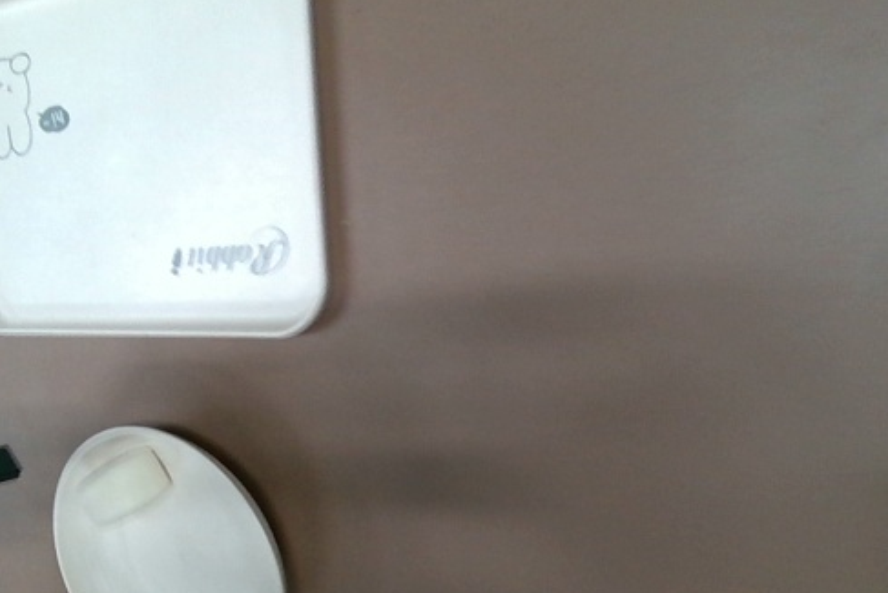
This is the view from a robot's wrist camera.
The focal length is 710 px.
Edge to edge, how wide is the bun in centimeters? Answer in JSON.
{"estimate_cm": 3.9}
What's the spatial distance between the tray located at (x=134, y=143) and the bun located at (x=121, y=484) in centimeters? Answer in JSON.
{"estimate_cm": 22.2}
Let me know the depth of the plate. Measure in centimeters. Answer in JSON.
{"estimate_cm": 49.8}
